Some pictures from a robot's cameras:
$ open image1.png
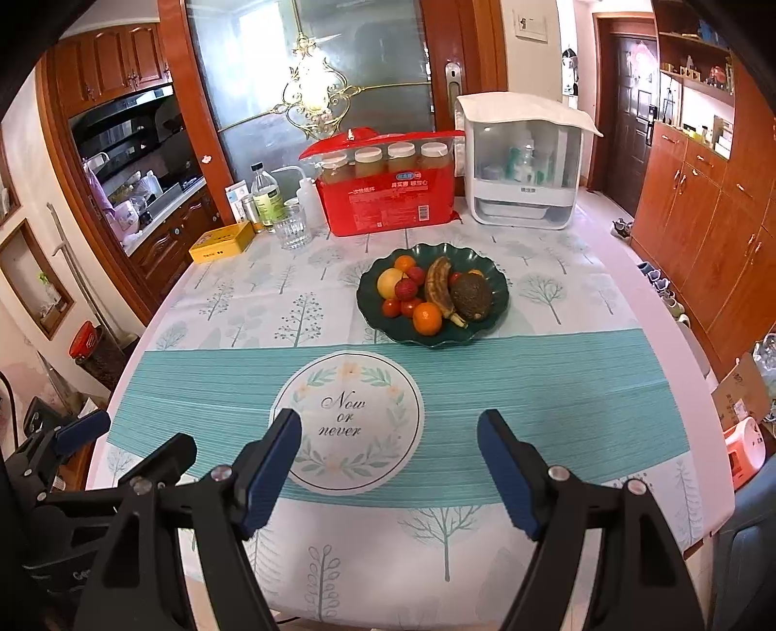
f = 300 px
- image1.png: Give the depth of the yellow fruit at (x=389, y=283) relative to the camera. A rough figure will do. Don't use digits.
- forty-five centimetres
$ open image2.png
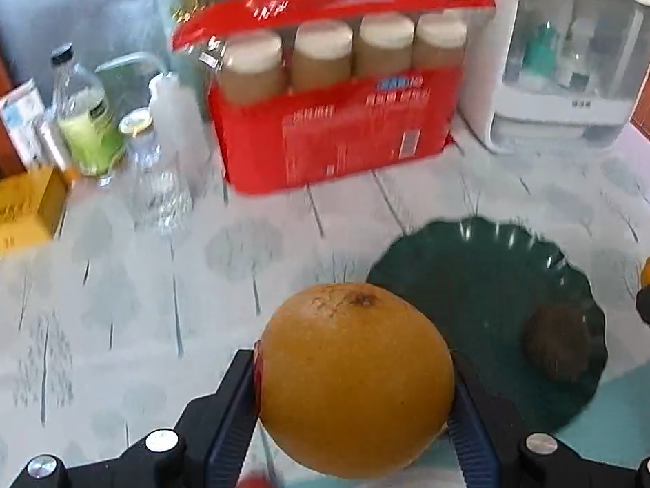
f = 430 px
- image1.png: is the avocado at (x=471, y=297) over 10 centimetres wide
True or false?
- false
